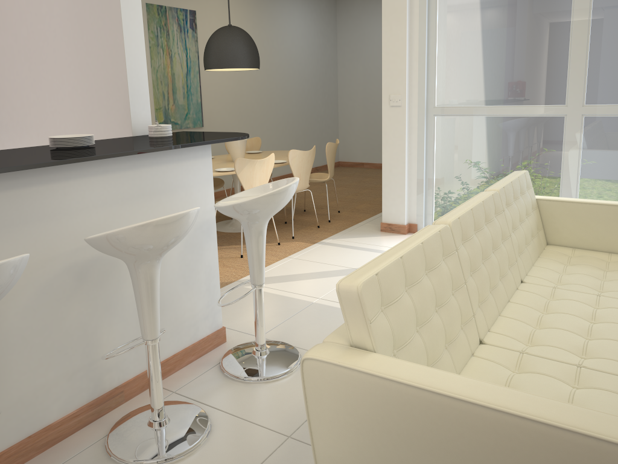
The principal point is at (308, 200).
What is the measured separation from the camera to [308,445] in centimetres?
223

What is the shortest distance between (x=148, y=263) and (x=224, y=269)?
243 cm

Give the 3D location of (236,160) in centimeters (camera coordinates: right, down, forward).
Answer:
(-63, -35, 467)

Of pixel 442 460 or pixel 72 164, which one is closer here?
pixel 442 460

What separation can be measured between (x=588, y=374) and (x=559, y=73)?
338 centimetres

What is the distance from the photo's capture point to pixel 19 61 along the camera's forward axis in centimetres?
377

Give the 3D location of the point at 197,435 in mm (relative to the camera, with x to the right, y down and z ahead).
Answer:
(-472, 997, 2266)

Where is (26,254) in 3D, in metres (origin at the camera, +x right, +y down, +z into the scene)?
(-0.84, 0.16, 1.59)

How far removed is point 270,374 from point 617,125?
3543 millimetres

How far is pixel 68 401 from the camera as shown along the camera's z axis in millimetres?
2333

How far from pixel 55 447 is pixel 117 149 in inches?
51.6

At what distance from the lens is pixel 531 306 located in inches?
97.8

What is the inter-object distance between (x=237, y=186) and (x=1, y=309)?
12.9 ft

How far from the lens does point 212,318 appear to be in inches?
121

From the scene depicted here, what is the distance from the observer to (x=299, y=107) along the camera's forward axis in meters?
9.20

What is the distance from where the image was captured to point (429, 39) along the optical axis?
5101 millimetres

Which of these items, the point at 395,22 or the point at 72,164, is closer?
the point at 72,164

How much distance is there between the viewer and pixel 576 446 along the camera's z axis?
1.11 meters

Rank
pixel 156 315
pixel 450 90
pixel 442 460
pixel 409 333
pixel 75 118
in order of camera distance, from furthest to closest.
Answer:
pixel 450 90, pixel 75 118, pixel 156 315, pixel 409 333, pixel 442 460

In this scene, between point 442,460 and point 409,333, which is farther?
point 409,333

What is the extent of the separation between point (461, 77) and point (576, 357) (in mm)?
3485

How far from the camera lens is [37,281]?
217cm

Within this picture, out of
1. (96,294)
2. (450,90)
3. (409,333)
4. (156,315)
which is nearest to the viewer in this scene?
(409,333)
